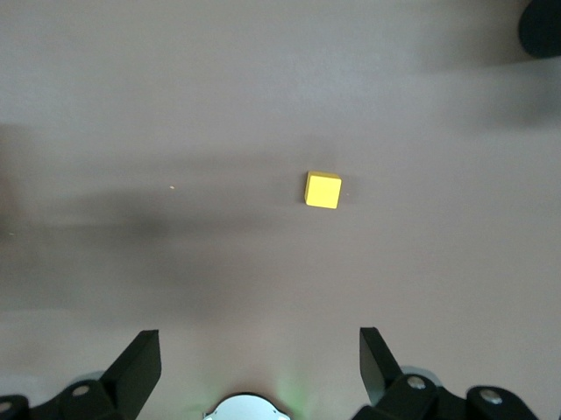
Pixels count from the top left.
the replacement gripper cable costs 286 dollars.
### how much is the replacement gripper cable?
it costs 286 dollars.

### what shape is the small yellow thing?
it's shaped like a cube.

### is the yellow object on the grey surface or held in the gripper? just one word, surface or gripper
surface

### how far left-right is the block at (322, 191) relative to the hand
Tell me briefly.
For the block at (322, 191): 7.7 centimeters to the right.

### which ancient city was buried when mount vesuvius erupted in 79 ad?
pompeii was buried by that eruption, along with nearby herculaneum.

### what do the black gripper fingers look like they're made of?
black plastic or coated metal

